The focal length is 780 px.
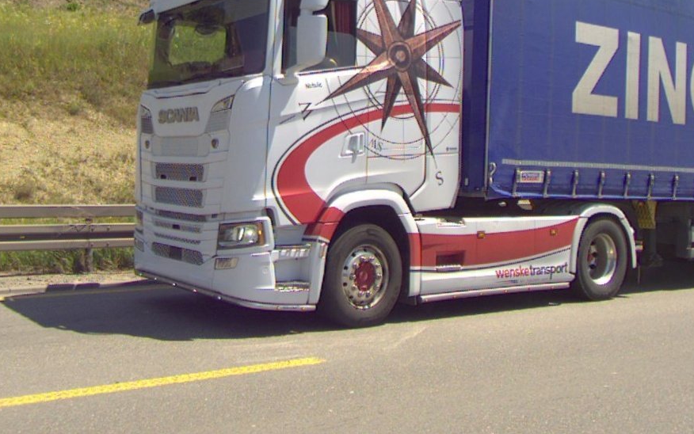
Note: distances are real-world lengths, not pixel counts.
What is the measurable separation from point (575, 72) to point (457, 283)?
9.46ft

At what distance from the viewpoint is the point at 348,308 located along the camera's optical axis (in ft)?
26.9

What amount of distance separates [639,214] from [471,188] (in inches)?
129

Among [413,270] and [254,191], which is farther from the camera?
[413,270]

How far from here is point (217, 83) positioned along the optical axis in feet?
26.6

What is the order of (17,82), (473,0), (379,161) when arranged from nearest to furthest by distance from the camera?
(379,161)
(473,0)
(17,82)

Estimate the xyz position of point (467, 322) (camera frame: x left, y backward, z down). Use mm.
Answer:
(-1109, -7824, 955)

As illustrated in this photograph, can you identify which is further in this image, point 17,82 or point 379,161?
point 17,82

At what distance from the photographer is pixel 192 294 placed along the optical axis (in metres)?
8.65

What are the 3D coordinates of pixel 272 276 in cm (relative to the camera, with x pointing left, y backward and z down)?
(72, -739, 54)

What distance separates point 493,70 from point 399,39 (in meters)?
1.32

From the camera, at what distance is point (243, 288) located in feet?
29.5

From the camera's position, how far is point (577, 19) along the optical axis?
9.52 meters

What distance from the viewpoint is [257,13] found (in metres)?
9.15

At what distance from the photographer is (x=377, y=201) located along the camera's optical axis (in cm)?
770

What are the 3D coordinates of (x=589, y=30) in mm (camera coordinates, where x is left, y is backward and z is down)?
(-2759, -9630, -2099)

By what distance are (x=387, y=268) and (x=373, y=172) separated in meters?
0.92

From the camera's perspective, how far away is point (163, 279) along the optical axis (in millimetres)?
9427

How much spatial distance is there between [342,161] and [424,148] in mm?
1045

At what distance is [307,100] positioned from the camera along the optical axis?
7.15 metres

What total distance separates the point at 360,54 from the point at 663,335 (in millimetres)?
3703

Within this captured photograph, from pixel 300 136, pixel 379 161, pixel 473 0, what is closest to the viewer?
pixel 300 136

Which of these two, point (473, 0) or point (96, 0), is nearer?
point (473, 0)
